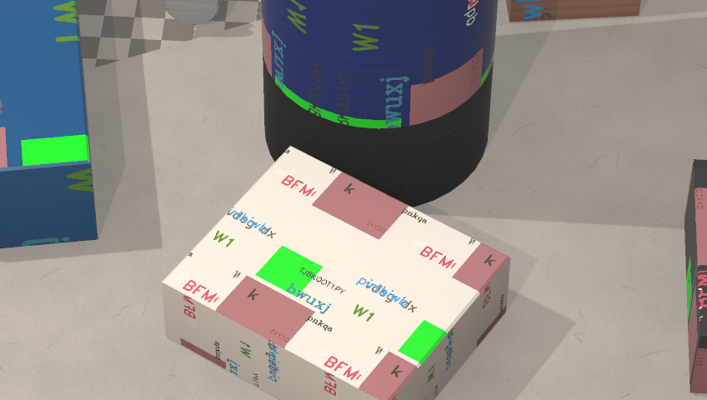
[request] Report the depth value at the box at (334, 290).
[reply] Looks like 78.7 cm.
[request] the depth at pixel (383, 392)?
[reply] Approximately 76.1 cm.
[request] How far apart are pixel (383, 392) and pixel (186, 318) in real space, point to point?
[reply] Just about 7.3 cm.
